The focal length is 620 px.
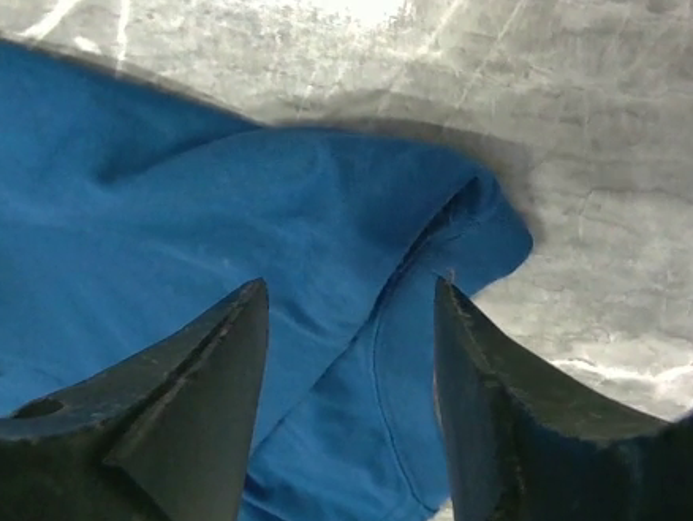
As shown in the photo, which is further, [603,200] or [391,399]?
[391,399]

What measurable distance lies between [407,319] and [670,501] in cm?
18.4

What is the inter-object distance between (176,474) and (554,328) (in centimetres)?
14.8

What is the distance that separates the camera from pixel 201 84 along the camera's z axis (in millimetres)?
189

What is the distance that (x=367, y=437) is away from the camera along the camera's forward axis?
0.277 m

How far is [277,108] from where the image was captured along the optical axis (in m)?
0.184

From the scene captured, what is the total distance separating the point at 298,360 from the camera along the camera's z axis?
0.817ft

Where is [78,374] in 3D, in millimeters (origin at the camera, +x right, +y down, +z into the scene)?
(-138, 58, 328)

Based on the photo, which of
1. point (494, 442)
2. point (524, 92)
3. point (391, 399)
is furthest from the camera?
point (391, 399)

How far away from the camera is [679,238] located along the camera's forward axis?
0.537 feet

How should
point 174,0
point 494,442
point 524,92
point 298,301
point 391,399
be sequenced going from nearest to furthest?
1. point 494,442
2. point 524,92
3. point 174,0
4. point 298,301
5. point 391,399

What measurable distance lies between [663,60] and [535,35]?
2.9 centimetres

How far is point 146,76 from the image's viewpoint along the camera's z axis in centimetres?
19.5

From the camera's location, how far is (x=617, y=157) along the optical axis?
0.508ft

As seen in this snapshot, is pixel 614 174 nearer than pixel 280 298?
Yes

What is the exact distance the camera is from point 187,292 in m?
0.255

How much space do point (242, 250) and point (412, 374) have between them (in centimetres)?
8.0

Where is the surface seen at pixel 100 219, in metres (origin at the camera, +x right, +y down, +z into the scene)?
(-0.093, -0.016, 0.238)

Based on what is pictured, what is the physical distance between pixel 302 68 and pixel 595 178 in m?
0.085

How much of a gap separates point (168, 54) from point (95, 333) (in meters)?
0.163

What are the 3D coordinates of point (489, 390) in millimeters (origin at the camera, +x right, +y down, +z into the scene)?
(19, 17, 84)

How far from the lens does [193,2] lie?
0.170 meters
